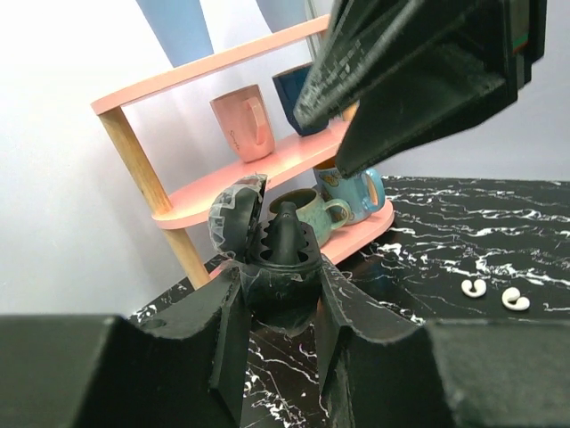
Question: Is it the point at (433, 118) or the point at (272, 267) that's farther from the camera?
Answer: The point at (433, 118).

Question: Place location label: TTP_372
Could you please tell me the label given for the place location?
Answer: It is TTP_372.

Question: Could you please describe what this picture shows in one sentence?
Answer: A robot gripper is in front of a small pink and wooden rack holding mugs, which stands on a black marble-patterned surface with two small white curved objects to the right.

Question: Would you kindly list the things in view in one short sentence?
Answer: There are gripper parts, a rack with pink shelves and wooden posts, several mugs, two small white curved objects and a black marble-patterned surface.

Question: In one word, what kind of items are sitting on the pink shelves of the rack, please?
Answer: Mugs

